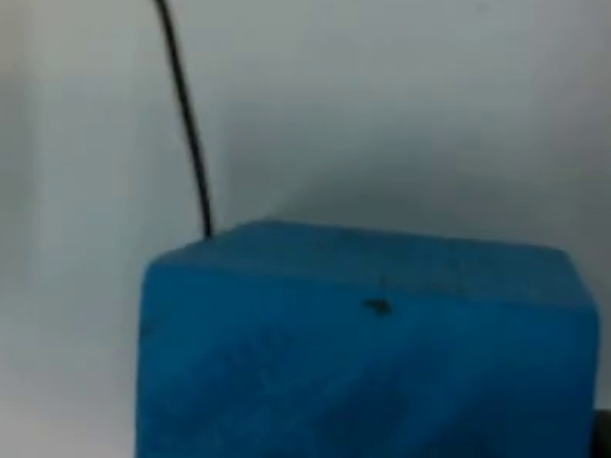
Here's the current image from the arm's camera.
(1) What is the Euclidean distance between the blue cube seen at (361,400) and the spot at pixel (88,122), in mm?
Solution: 79 mm
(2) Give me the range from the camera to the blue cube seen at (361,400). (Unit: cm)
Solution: 9.7 cm
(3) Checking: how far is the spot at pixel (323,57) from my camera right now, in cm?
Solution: 14.6 cm
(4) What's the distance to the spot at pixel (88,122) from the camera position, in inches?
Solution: 6.1 in
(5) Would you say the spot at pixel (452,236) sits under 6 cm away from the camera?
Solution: no
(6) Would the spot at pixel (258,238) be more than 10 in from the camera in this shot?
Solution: no
